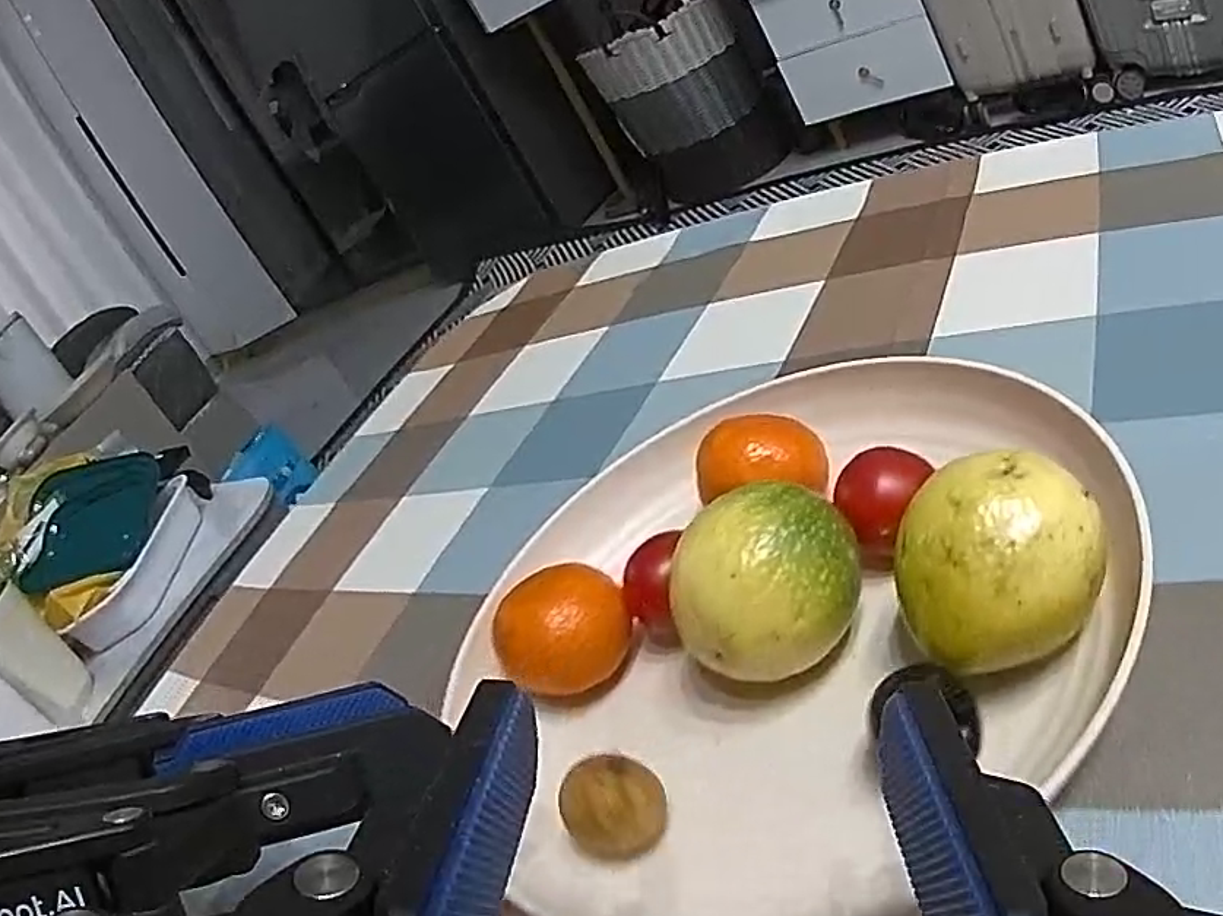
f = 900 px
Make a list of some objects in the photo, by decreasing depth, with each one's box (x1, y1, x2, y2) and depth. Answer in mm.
red cherry tomato: [622, 532, 681, 637]; 252 mm
red cherry tomato: [833, 447, 934, 557]; 236 mm
yellow green round fruit: [669, 482, 861, 684]; 209 mm
small brown round fruit: [558, 754, 668, 862]; 198 mm
yellow green round fruit: [894, 450, 1108, 673]; 179 mm

